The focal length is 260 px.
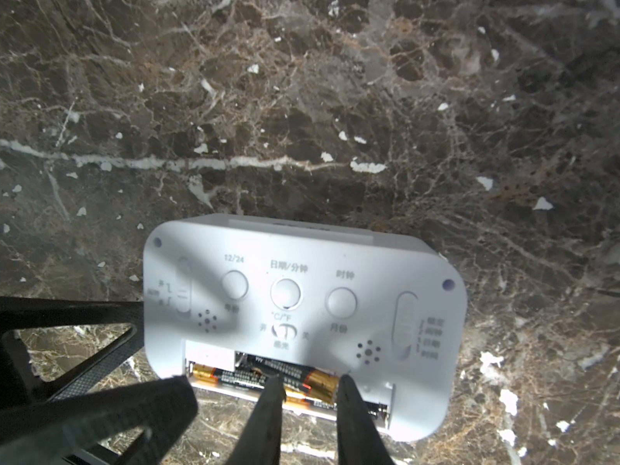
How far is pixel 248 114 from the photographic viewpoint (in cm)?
14.8

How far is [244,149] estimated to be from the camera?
0.15m

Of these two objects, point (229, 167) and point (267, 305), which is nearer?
point (267, 305)

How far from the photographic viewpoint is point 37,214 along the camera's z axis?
0.18 meters

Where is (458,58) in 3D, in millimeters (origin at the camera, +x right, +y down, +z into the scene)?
(71, -78, 128)

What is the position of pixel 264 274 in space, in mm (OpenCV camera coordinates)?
(-19, 17, 108)

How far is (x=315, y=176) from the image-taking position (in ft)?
0.48

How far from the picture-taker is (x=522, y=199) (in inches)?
5.11

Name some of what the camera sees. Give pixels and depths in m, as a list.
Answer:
- white alarm (301, 282): 0.105 m

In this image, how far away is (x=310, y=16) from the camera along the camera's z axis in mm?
137

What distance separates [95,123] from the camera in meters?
0.17

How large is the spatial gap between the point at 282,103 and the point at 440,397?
5.87 inches

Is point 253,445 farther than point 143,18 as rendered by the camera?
No

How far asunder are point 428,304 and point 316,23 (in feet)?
0.45

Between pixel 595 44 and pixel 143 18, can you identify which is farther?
pixel 143 18

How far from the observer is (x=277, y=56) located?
14.2 cm

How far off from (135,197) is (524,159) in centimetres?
21.9

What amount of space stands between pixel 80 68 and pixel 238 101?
0.347 ft
